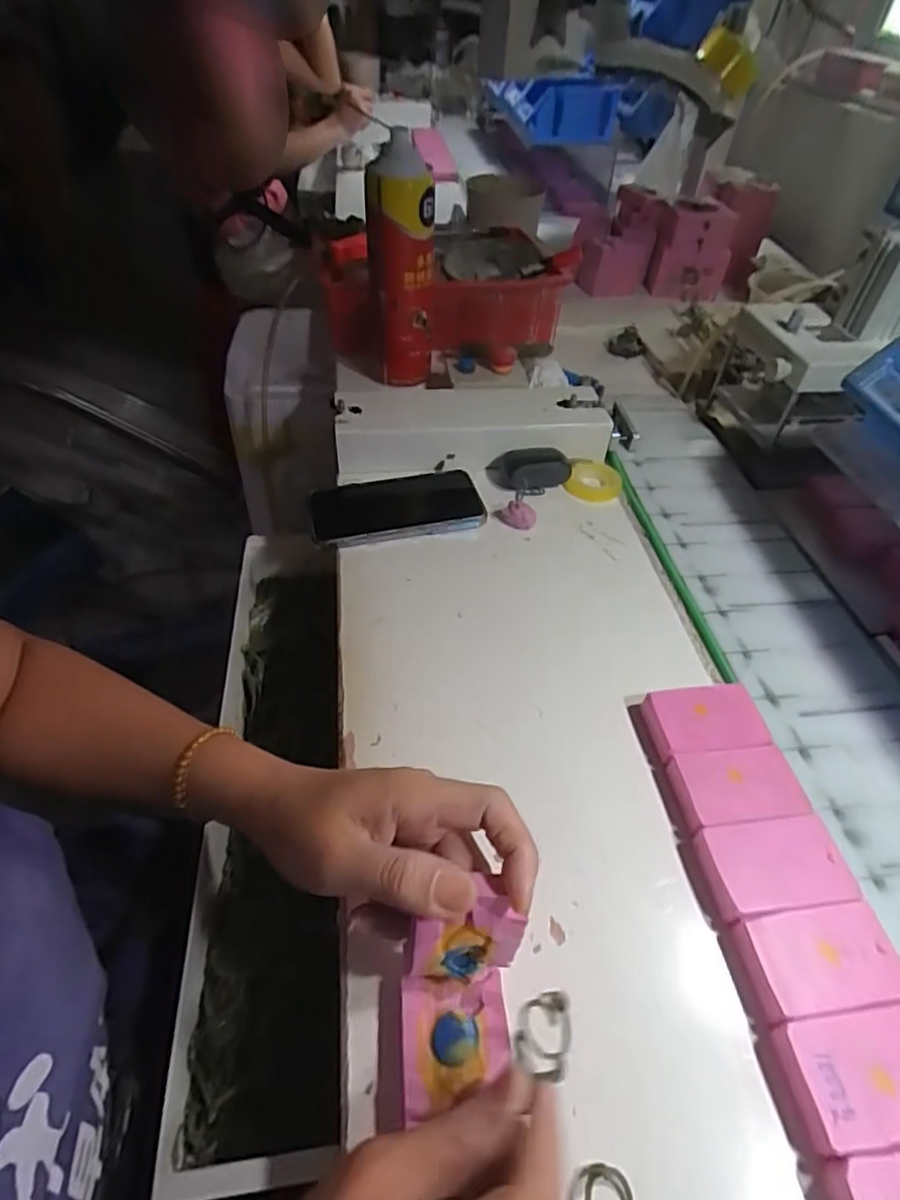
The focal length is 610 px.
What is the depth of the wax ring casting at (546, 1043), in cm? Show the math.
Endpoints: (553, 990), (536, 1080)
Real span ≈ 3.6 cm
Span in the image = √((553 − 536)² + (1080 − 990)²) = 92 px
Distance from the camera = focal length × real span ÷ span in the image = 610 × 3.6 ÷ 92 = 23.9 cm
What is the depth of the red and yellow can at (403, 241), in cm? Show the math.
Endpoints: (400, 126), (398, 386)
Real span ≈ 25.7 cm
Span in the image = √((400 − 398)² + (386 − 126)²) = 260 px
Distance from the camera = focal length × real span ÷ span in the image = 610 × 25.7 ÷ 260 = 60.3 cm
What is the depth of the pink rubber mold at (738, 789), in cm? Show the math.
Endpoints: (671, 797), (795, 775)
Real span ≈ 7.3 cm
Span in the image = √((795 − 671)² + (797 − 775)²) = 126 px
Distance from the camera = focal length × real span ÷ span in the image = 610 × 7.3 ÷ 126 = 35.3 cm
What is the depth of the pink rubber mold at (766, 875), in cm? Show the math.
Endpoints: (703, 880), (841, 854)
Real span ≈ 7.4 cm
Span in the image = √((841 − 703)² + (880 − 854)²) = 140 px
Distance from the camera = focal length × real span ÷ span in the image = 610 × 7.4 ÷ 140 = 32.2 cm
